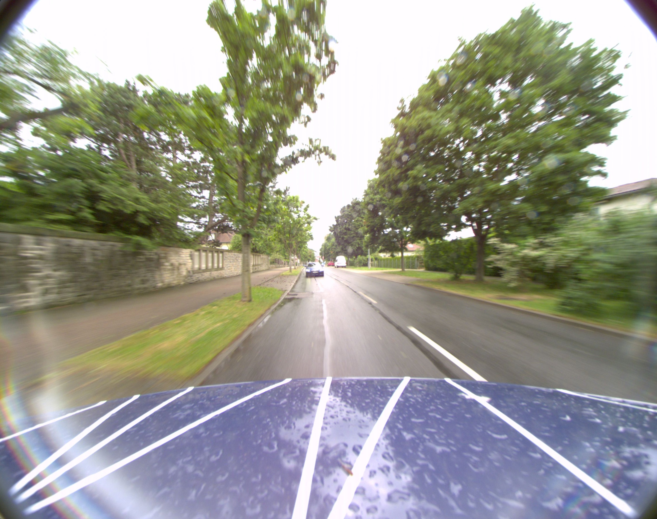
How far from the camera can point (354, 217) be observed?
45.9 metres

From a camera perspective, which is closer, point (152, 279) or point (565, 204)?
point (565, 204)

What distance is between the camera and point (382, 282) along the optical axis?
54.0ft

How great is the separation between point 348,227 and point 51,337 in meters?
43.3

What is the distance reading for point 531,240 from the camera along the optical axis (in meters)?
8.24

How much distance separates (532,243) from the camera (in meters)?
7.37

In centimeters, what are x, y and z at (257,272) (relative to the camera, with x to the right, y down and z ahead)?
(-908, 130, 2915)

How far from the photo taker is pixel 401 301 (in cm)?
873

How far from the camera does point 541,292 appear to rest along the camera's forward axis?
9.18 metres

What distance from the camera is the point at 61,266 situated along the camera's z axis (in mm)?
6276

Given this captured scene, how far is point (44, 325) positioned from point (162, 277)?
215 inches

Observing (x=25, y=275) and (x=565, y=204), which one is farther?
(x=565, y=204)

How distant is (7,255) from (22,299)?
1.04 metres

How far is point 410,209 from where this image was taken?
1349 cm

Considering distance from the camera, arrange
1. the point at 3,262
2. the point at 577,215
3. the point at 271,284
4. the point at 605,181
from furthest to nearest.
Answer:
the point at 271,284 > the point at 605,181 > the point at 577,215 > the point at 3,262

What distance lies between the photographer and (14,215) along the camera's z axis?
257 inches

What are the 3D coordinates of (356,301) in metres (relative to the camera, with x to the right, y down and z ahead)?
(1.08, 1.58, 9.29)

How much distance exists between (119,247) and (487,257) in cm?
1689

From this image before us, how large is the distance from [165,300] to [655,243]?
12358 mm

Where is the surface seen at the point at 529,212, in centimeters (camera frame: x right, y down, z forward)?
(658, -161, 760)

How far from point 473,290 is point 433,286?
2104 millimetres

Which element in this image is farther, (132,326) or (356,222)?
(356,222)

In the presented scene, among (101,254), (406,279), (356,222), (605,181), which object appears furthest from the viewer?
(356,222)
